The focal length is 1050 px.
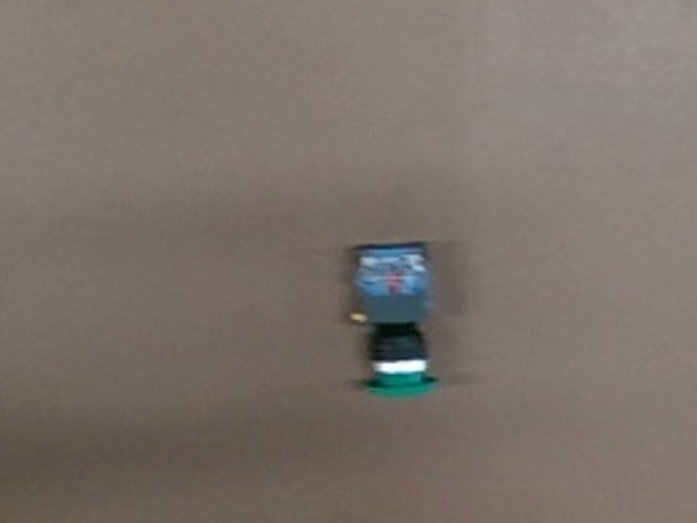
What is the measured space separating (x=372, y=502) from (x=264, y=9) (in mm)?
267

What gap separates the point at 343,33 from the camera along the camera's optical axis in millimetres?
554

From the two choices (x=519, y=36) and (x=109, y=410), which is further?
(x=109, y=410)

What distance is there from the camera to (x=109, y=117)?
0.58 meters

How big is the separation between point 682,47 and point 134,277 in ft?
1.02

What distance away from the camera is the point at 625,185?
1.794ft

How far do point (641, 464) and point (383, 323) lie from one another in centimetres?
16.6

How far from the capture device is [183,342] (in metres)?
0.59

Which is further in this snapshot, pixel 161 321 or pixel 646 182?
pixel 161 321

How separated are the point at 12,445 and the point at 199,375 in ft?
0.37

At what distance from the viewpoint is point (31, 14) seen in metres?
0.57

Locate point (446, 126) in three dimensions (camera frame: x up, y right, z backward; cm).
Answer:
(6.9, 5.1, -55.5)

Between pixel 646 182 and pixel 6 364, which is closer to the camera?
pixel 646 182

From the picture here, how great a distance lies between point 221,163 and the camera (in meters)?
0.57

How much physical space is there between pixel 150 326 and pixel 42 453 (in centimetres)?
9.7

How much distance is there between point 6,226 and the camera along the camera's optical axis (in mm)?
591

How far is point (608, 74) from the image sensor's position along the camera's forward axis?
540mm

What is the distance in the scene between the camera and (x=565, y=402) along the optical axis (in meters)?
0.57

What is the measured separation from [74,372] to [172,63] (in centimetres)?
17.3

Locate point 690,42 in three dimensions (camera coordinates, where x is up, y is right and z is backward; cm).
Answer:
(11.2, 17.3, -53.2)

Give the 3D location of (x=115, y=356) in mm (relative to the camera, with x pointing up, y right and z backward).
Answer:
(-53, -124, -595)
